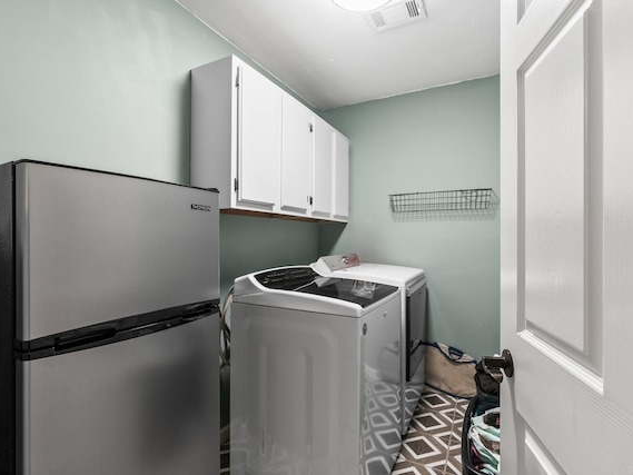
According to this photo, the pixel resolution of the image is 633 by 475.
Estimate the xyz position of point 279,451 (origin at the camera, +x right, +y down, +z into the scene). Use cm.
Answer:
(-18, 105, 156)

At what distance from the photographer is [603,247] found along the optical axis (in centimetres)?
44

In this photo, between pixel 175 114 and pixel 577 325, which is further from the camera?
pixel 175 114

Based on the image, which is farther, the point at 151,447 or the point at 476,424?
the point at 476,424

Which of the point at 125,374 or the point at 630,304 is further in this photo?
the point at 125,374

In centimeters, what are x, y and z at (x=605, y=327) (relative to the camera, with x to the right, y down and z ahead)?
(39, 12, 43)

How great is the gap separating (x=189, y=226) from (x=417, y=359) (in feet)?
6.50

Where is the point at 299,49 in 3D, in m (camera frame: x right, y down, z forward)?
(-0.11, -1.29, 2.17)

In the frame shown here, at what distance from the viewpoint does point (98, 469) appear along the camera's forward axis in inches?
33.6

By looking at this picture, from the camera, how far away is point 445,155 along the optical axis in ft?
8.91

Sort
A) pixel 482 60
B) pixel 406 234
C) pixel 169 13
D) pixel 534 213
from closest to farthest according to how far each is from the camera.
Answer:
pixel 534 213 < pixel 169 13 < pixel 482 60 < pixel 406 234

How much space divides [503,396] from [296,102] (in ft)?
6.45

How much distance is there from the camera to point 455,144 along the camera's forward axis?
2678 millimetres

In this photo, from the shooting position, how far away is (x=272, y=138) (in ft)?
6.31

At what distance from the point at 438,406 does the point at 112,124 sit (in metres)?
2.76

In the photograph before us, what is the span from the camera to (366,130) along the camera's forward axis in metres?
3.02

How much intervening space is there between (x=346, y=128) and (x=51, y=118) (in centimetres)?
238

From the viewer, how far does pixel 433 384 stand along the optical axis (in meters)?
2.68

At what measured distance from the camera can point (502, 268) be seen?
83cm

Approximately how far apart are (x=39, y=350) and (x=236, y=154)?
3.93 feet

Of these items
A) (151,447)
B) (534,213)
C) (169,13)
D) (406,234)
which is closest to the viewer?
(534,213)

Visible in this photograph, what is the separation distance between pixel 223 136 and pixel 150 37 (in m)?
0.59

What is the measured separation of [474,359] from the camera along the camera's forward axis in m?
2.57
